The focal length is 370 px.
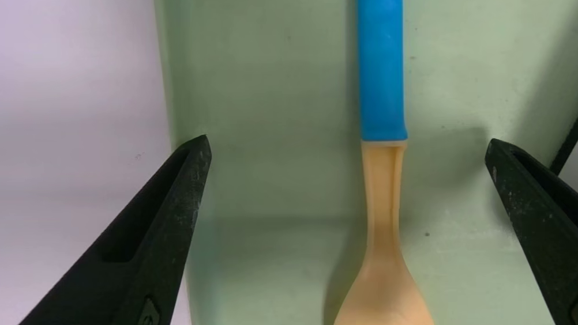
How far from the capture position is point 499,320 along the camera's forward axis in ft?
0.463

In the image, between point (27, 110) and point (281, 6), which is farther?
point (27, 110)

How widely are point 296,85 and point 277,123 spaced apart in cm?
1.5

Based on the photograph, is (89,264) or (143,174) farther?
(143,174)

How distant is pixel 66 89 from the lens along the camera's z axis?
144 millimetres

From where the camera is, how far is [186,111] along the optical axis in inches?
5.47

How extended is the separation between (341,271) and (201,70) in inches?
3.61

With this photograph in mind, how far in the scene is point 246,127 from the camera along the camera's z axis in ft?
0.449

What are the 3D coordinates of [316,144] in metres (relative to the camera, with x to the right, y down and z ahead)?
(0.010, -0.007, 0.135)

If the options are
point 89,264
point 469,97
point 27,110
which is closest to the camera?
point 89,264

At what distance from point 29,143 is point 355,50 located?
12.9cm

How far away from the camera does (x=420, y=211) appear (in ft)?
0.445

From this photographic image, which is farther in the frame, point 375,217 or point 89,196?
point 89,196

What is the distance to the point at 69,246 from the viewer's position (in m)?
0.158

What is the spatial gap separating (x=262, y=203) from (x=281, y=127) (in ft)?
0.099

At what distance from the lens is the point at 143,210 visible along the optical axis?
0.091m

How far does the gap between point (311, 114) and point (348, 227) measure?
0.045m

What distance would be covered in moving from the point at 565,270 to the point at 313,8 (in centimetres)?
10.5

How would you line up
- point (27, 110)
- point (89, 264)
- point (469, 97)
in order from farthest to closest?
1. point (27, 110)
2. point (469, 97)
3. point (89, 264)

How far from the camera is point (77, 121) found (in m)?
0.146

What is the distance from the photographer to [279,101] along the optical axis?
0.133 meters

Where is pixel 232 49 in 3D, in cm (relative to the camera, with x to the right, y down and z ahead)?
(-2.0, -3.9, 13.2)

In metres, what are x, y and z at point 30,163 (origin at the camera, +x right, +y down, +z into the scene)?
(-0.100, 0.000, 0.152)
